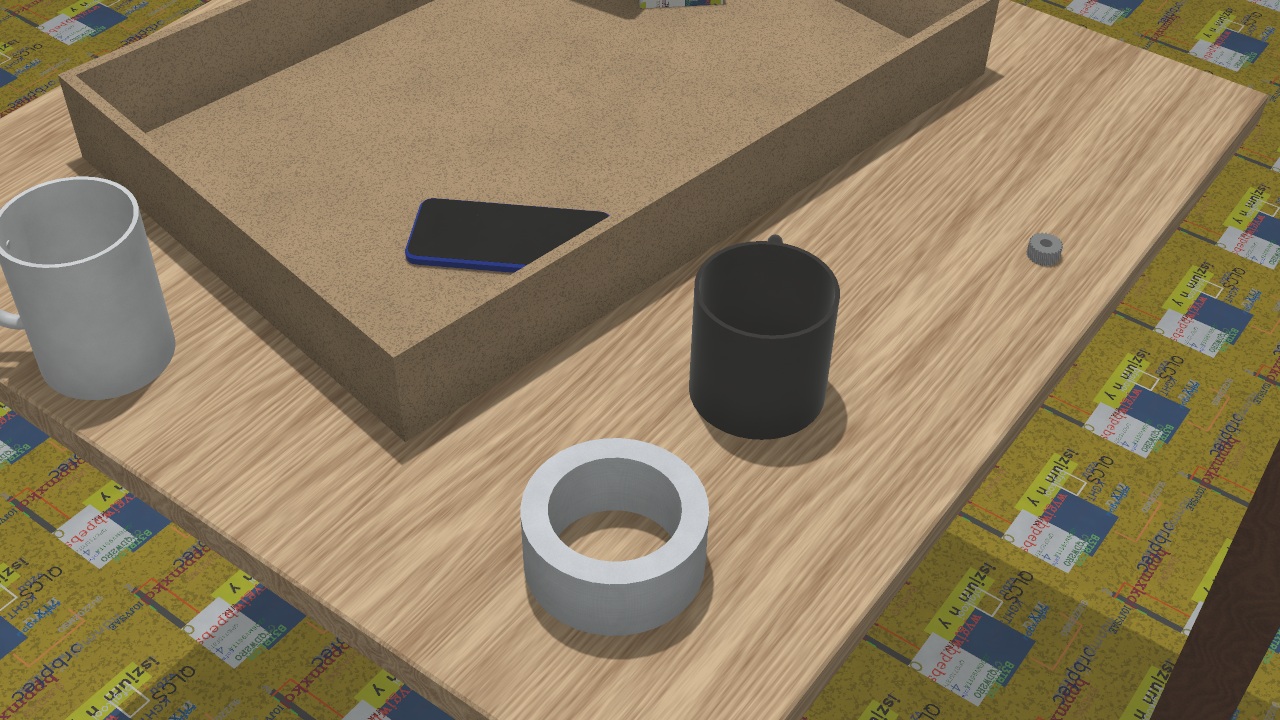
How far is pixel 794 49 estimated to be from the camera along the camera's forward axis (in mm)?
1274

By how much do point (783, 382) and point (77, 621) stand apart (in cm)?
128.1

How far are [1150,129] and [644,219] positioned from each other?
0.45 meters

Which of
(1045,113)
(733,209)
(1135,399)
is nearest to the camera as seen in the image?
(733,209)

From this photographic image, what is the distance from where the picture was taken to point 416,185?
1.14m

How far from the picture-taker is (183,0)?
290.5 centimetres

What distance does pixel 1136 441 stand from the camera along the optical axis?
213.3 cm

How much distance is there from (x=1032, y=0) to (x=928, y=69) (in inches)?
74.96

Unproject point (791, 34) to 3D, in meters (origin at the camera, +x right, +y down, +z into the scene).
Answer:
(0.129, -0.276, 1.290)

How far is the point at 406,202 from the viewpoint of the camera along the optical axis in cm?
112.3

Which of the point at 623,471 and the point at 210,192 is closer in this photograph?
the point at 623,471

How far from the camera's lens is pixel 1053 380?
1.02 m

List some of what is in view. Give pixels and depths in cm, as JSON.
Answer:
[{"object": "phone", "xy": [491, 233], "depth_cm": 108.7}]

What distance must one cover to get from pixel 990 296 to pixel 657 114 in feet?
1.02

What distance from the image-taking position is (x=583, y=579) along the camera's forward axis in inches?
32.49

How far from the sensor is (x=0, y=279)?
3.480 ft

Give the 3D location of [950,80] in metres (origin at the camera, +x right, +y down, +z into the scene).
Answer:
(0.249, -0.225, 1.222)
